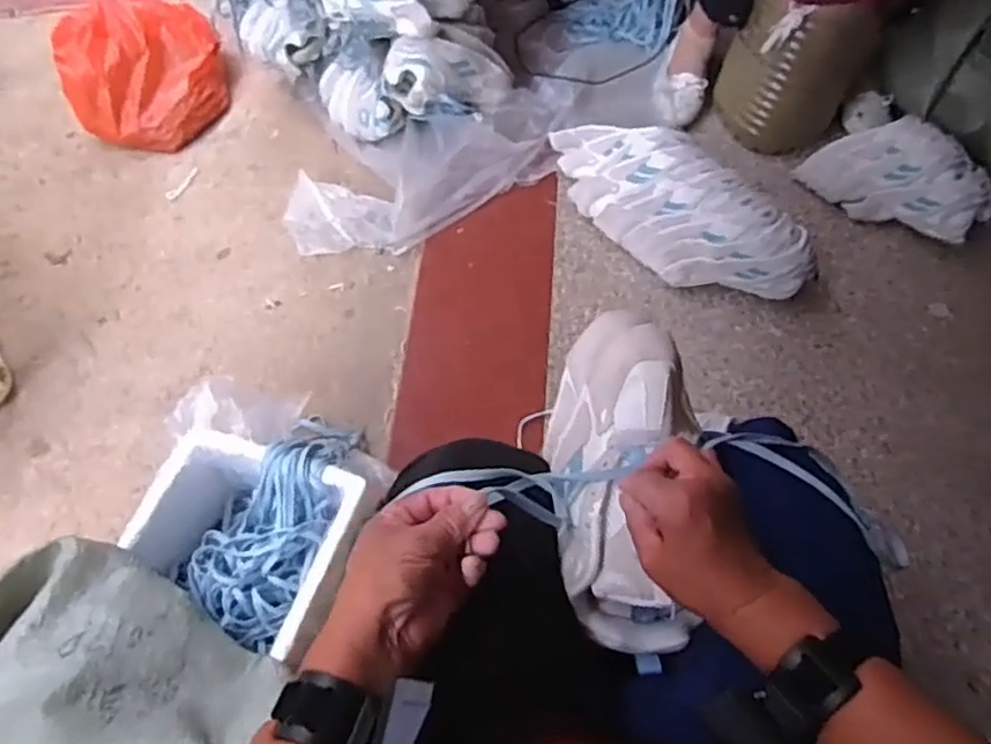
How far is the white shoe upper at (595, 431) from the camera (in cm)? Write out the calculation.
Opposite edges: (620, 310), (620, 652)
Physical span ~ 25.6 cm
Span in the image = 652 - 310 = 342 px
Focal length ~ 740 px
Depth = focal length * physical span / span in the image = 740 * 25.6 / 342 = 55.4 cm
